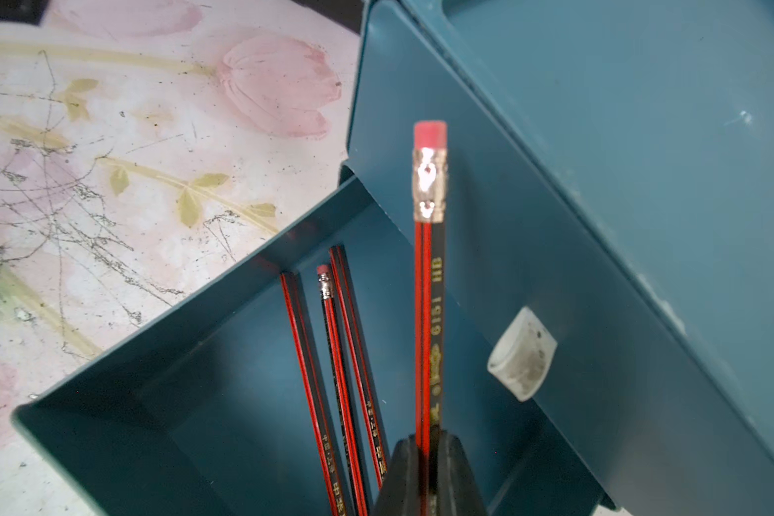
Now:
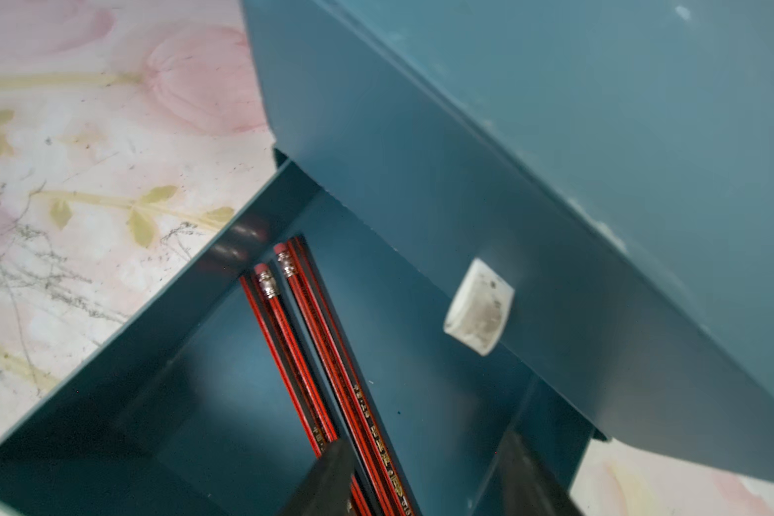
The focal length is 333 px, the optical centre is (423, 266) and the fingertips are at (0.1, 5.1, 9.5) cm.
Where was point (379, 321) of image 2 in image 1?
[401, 342]
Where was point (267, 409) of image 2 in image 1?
[283, 407]
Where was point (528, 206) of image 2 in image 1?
[594, 272]
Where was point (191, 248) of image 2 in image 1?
[231, 236]
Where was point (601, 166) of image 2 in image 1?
[665, 247]
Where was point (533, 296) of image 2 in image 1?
[571, 351]
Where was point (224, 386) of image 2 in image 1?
[246, 376]
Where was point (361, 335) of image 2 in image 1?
[382, 352]
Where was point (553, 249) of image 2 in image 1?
[609, 315]
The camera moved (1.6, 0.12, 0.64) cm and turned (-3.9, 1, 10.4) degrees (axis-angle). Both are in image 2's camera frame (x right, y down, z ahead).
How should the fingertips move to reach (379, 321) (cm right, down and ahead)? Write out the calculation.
In image 1: (401, 342)
Lens distortion: small
With the camera's turn undone = (401, 342) rotated by (3.9, -1, -10.4) degrees = (407, 322)
Disparity in x = 407 - 379 = 28 px
Pixels from centre = 407 - 423 = -16 px
Depth = (focal length · move right - pixels from centre · move ahead) / disparity = (333 · 1.6 - (-16) · 0.64) / 28 = (532.8 - (-10.24)) / 28 = 543.04 / 28 = 19.4 cm
Right of the camera ≈ -2.6 cm
Down from the camera ≈ 3.0 cm
From the fingertips = (right, down, depth) - fingertips = (-2.6, 3.0, 19.4) - (0.1, 5.1, 9.5) = (-2.7, -2.1, 9.9) cm
Is that point where the fingertips would close? no
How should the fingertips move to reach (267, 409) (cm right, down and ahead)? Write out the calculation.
In image 1: (283, 407)
Lens distortion: small, but non-square pixels can throw off triangulation
Depth by eye ≈ 17.4 cm
Right of the camera ≈ -8.1 cm
Down from the camera ≈ 7.0 cm
From the fingertips = (right, down, depth) - fingertips = (-8.1, 7.0, 17.4) - (0.1, 5.1, 9.5) = (-8.2, 1.9, 7.9) cm
Is that point where the fingertips would close? no
